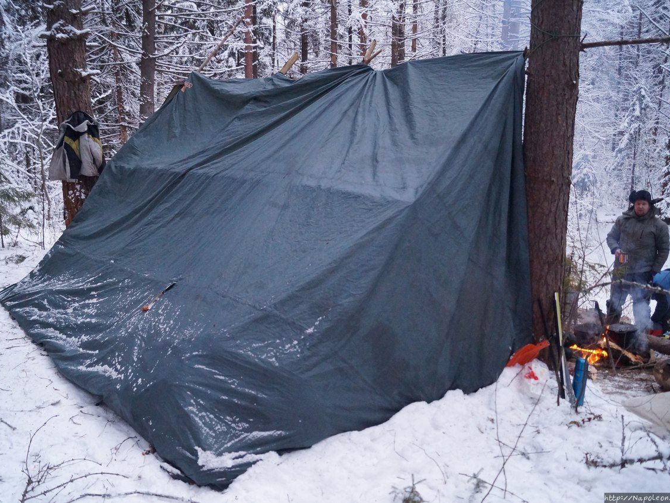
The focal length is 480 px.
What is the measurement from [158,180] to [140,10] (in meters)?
7.23

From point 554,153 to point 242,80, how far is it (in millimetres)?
3387

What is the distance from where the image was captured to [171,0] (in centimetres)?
1022

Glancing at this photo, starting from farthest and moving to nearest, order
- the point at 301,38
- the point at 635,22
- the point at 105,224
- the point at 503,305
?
the point at 635,22 > the point at 301,38 > the point at 105,224 > the point at 503,305

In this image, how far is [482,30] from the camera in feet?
57.1

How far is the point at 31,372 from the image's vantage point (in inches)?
146

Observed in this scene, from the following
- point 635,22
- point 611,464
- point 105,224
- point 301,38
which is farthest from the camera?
point 635,22

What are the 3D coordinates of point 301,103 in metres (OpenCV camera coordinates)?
(-0.30, -1.36, 4.42)

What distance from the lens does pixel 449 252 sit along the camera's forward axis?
3279 mm

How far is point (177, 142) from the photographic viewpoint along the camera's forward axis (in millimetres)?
5291

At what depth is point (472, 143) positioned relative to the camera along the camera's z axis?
11.3ft

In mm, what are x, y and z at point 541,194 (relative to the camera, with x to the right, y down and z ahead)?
(1567, -433, 3641)

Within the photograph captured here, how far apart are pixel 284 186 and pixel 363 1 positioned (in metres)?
12.1

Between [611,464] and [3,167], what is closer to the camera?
[611,464]

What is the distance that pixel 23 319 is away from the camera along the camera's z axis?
15.0 feet

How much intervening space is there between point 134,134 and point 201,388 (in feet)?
13.3

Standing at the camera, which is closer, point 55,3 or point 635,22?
point 55,3

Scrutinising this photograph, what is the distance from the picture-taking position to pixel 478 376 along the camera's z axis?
3350 mm

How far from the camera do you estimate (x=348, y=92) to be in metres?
4.23

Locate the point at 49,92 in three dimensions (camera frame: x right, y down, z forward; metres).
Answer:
(-7.85, -4.36, 13.26)

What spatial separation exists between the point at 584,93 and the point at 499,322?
1522 centimetres

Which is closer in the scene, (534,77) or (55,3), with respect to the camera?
(534,77)

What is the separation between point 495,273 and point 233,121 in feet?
9.85
